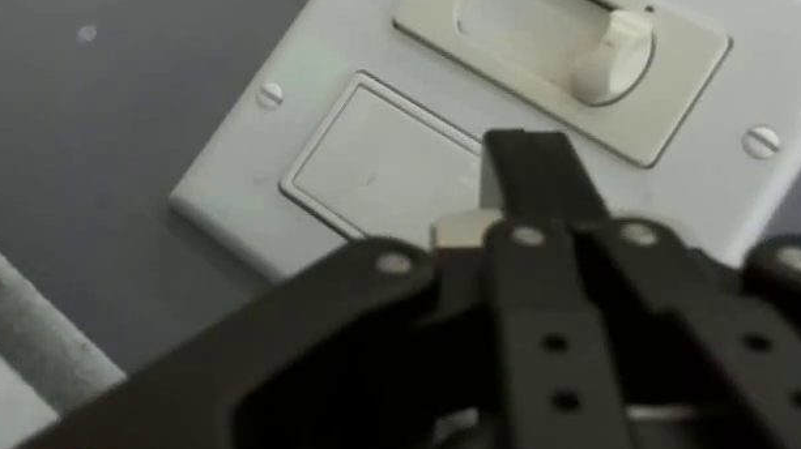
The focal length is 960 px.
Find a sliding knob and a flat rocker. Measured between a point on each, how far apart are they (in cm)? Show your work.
Sliding knob: at (613, 59), depth ≈ 19.4 cm
Flat rocker: at (380, 166), depth ≈ 20.7 cm
Offset in the image plane ≈ 5.2 cm
Depth offset = 20.7 - 19.4 = 1.3 cm
Distance = √(offset in the image plane² + depth offset²) = √(5.2² + 1.3²) = 5.4 cm
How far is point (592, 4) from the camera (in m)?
0.207
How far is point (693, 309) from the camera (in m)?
0.102
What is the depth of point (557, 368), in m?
0.093
